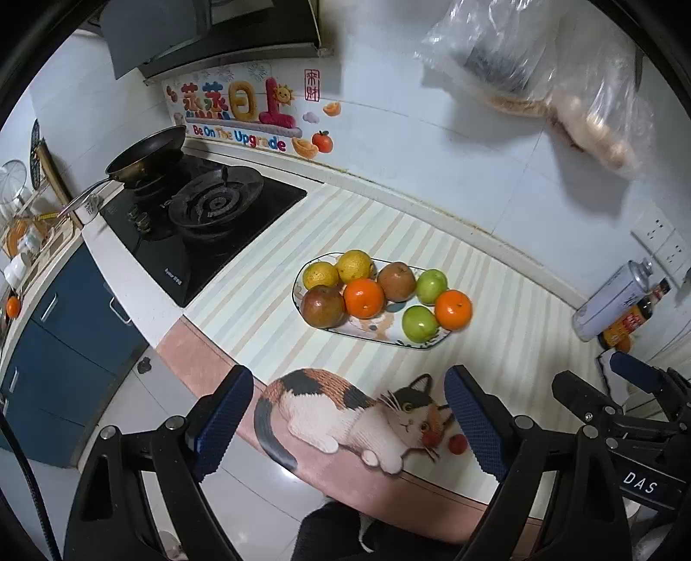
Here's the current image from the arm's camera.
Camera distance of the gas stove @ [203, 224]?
About 0.481 meters.

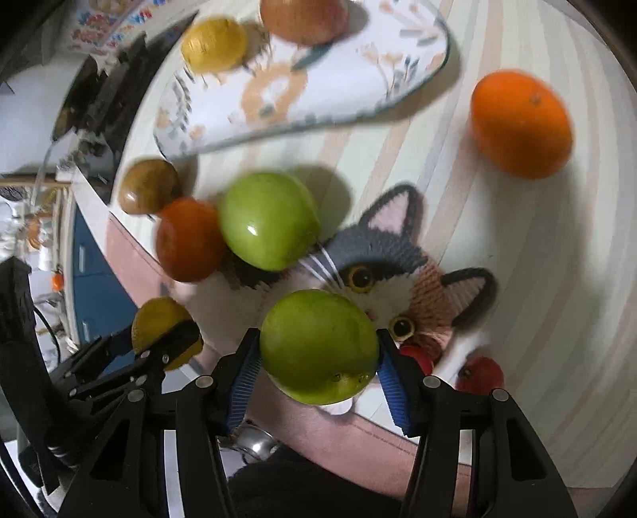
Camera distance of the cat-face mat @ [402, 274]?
About 0.138 meters.

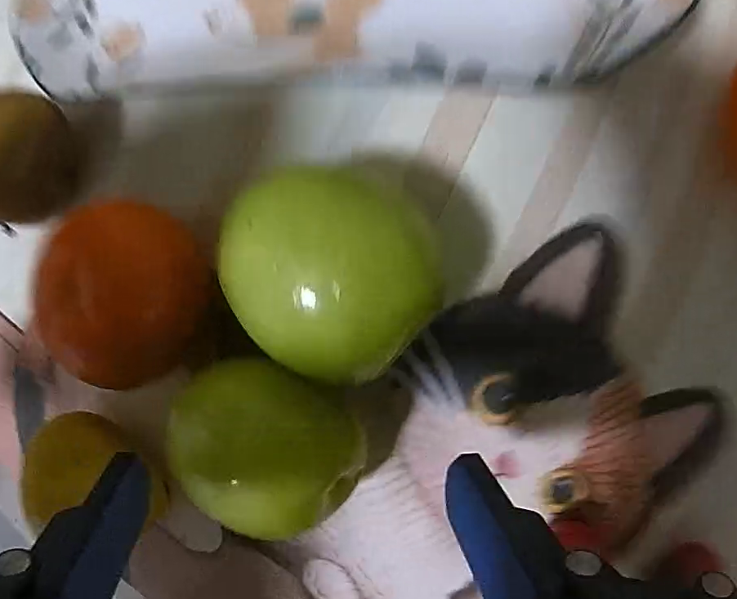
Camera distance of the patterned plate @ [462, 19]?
About 0.143 meters.

